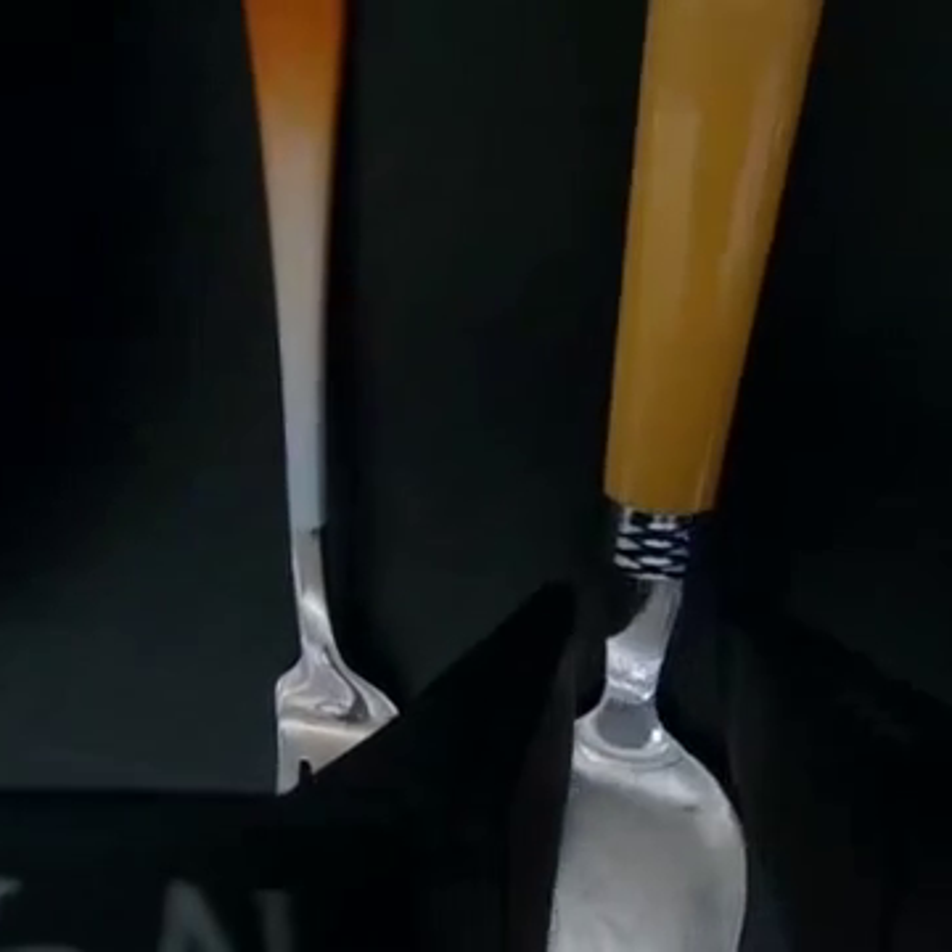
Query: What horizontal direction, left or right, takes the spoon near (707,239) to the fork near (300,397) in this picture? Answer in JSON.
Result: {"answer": "left"}
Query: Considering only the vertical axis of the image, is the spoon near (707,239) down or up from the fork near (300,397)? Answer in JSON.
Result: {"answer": "up"}
